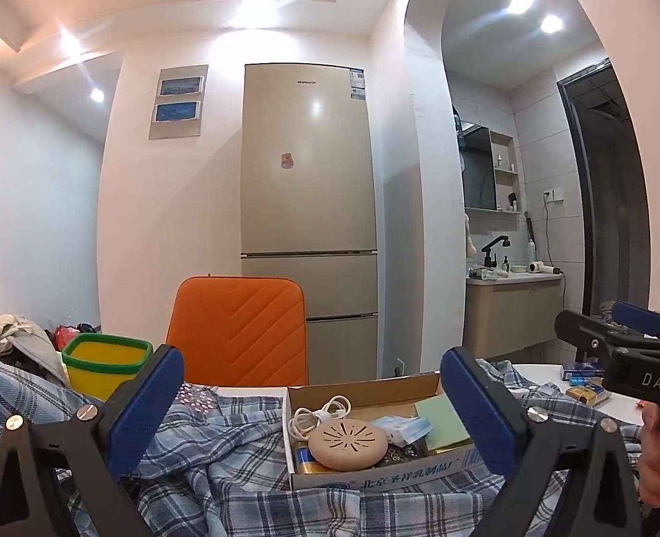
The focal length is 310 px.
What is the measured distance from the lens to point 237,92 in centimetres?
150.7

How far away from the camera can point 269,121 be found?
107.0 cm

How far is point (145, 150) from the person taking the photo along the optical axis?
141.2 cm

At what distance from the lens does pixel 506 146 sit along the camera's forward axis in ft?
6.16

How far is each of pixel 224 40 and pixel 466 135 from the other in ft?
5.62

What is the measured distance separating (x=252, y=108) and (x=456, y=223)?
1.02 meters

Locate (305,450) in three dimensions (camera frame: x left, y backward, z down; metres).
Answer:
(0.023, -0.280, 0.191)

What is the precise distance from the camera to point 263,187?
1079 millimetres

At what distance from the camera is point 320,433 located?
11.38 inches

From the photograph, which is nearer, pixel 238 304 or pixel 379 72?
pixel 238 304

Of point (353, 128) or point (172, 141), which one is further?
point (172, 141)

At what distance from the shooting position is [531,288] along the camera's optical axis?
1440mm

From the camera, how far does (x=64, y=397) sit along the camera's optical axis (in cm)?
15.5

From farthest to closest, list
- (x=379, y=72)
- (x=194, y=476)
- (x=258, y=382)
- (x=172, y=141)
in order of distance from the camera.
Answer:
(x=379, y=72) → (x=172, y=141) → (x=258, y=382) → (x=194, y=476)

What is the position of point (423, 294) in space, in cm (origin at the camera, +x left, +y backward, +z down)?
(-42.0, -131.9, 11.5)

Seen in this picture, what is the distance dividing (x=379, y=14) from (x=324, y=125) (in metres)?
1.12

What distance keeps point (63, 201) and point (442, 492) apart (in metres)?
3.50
